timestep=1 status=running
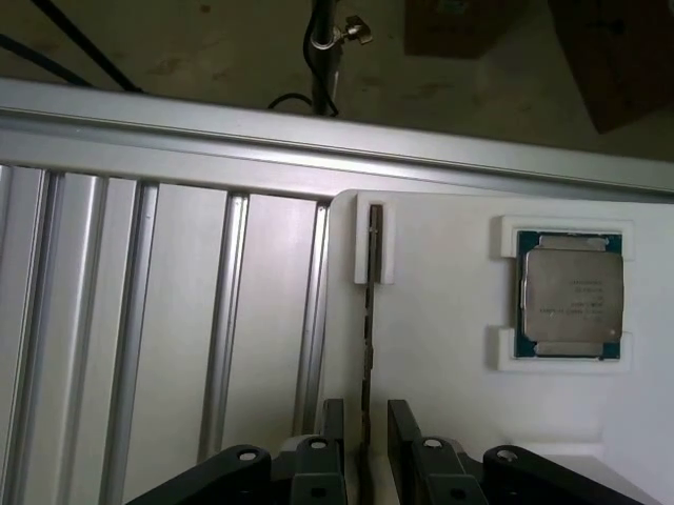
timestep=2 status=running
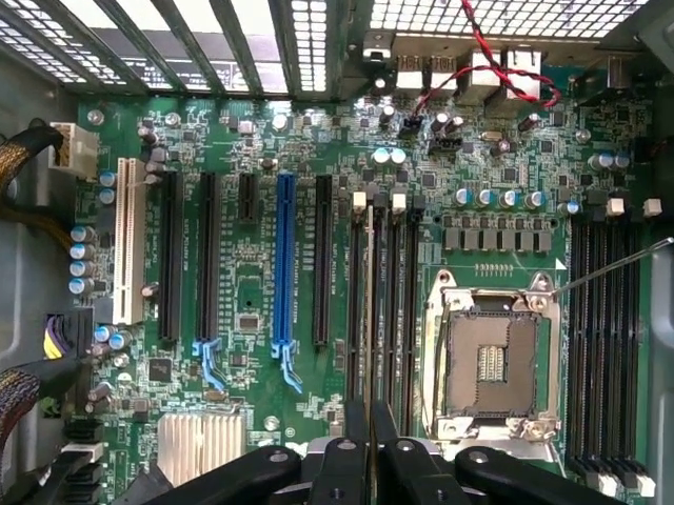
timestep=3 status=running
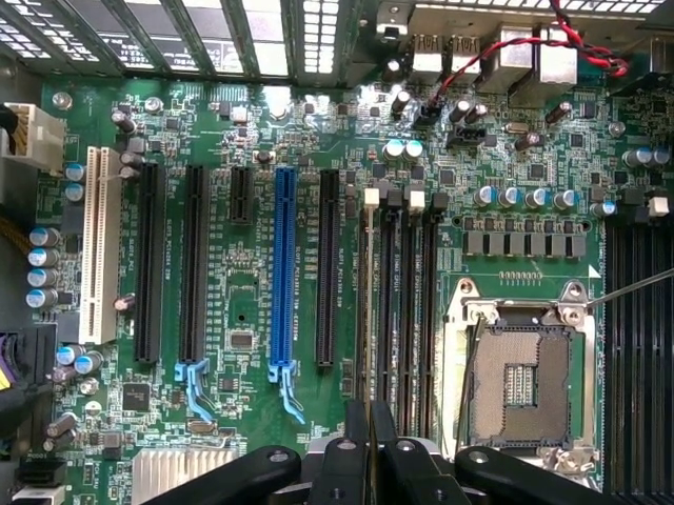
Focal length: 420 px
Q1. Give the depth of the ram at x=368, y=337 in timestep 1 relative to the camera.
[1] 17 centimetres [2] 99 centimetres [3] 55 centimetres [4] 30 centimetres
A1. 1

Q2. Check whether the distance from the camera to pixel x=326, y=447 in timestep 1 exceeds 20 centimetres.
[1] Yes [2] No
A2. 2

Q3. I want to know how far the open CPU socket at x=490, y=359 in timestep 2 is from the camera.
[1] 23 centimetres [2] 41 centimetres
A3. 1

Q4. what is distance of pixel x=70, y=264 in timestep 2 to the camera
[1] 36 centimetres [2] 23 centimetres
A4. 2

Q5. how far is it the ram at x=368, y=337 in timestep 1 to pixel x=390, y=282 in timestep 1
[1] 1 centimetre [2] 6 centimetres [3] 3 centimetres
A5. 3

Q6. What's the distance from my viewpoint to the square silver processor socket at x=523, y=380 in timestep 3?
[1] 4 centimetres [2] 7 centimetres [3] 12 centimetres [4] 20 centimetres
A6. 4

